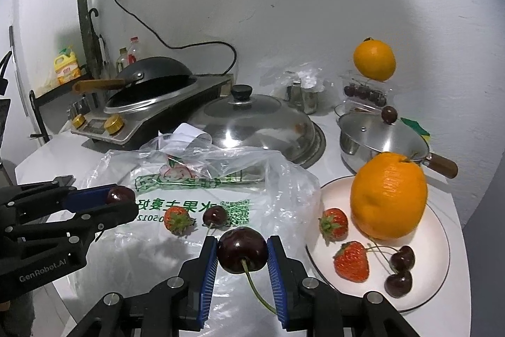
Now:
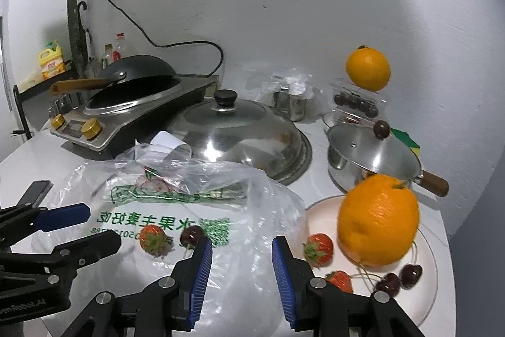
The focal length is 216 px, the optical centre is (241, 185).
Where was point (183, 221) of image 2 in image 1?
[206, 204]
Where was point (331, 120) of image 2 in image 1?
[342, 111]
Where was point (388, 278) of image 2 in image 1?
[403, 250]
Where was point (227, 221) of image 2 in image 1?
[247, 202]
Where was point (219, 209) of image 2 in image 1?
[239, 192]
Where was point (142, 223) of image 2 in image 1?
[166, 207]
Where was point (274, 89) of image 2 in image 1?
[287, 83]
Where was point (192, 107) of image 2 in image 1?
[209, 103]
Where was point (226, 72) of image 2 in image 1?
[240, 70]
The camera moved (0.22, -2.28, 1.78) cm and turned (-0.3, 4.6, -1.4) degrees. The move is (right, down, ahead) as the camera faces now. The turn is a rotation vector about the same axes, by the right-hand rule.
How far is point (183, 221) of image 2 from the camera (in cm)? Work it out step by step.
Match in image 1: (206, 204)
Lens distortion: small
Corrected for the turn = (206, 204) rotated by (0.3, -4.6, 1.4) degrees = (187, 202)
Disparity in y = 202 − 221 = -19 px
Pixels from centre = 202 − 185 = 17 px
Depth = (focal length × move down − pixels from centre × move ahead) / disparity = (216 × (-2.28) − 17 × 1.78) / (-19) = (-492.48 − 30.26) / (-19) = -522.74 / (-19) = 27.5 cm
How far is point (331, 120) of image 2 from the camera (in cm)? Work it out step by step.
Match in image 1: (342, 111)
Lens distortion: too large to triangulate
Depth ≈ 44.3 cm
